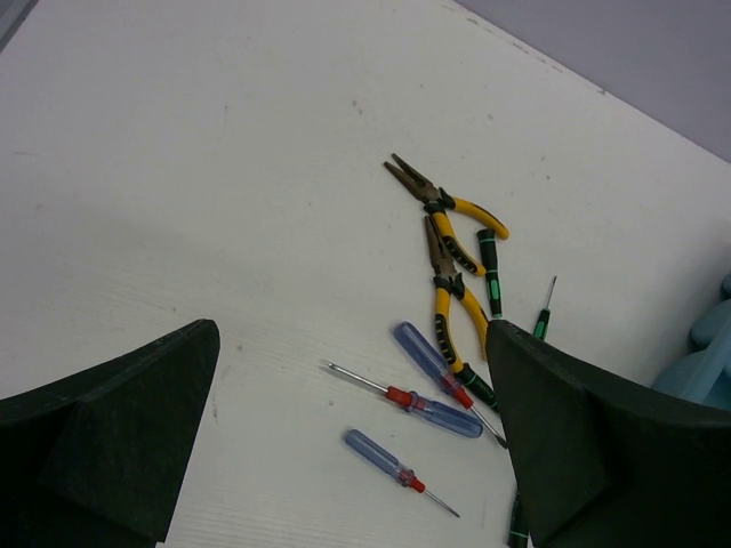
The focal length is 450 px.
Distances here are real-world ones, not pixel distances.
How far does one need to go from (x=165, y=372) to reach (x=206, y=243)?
29.6cm

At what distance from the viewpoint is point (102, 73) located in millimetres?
393

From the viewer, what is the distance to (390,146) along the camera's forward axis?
48.8 cm

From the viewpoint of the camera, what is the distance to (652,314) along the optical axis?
0.569 meters

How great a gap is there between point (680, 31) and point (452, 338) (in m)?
0.512

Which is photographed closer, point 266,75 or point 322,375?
point 322,375

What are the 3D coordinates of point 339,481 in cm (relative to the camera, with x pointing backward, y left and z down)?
(-37.5, 2.4, 17.0)

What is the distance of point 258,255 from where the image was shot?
402 millimetres

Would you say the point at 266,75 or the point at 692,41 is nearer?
the point at 266,75

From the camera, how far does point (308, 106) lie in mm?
463

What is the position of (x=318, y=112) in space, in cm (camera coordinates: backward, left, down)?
(-46.5, 5.3, -17.5)

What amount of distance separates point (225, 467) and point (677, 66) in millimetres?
752

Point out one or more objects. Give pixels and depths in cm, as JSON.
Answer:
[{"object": "black-green screwdriver", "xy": [489, 268], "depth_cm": 48.2}, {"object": "blue screwdrivers", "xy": [440, 411], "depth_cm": 41.0}, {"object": "yellow pliers", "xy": [467, 207], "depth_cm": 49.0}]

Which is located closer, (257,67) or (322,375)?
(322,375)

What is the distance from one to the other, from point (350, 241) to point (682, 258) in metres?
0.496

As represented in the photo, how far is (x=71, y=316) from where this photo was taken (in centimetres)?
33.5

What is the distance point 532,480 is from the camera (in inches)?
4.30

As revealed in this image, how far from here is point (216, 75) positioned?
0.434 meters
